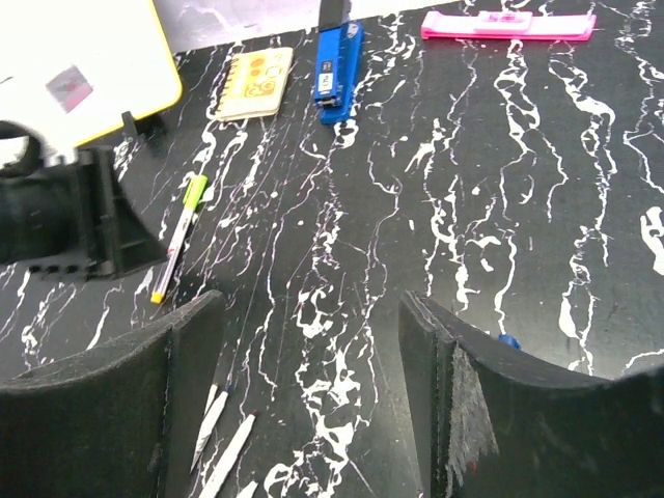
depth of the point at (326, 230) (metres) = 0.365
the point at (174, 39) or the point at (26, 125) farther away = point at (174, 39)
estimated depth of the point at (142, 78) (metres) = 0.491
lens-to-point at (337, 137) distance (metres) = 0.412
